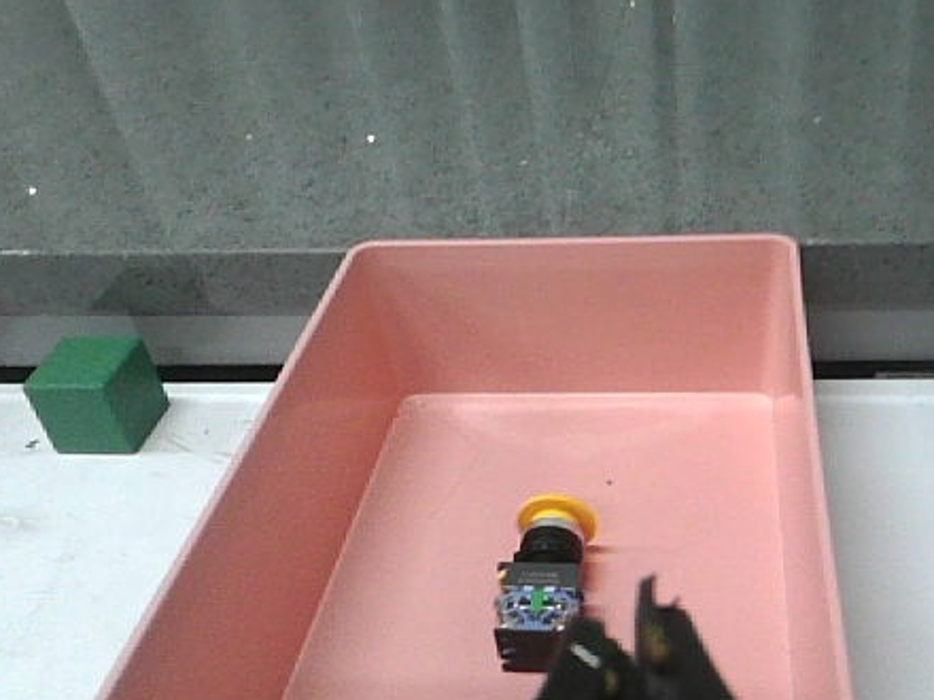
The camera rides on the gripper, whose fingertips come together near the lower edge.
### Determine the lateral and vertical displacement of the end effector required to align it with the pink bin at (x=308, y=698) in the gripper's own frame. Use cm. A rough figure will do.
13 left and 20 down

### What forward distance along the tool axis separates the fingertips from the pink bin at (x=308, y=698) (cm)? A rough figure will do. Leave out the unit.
28

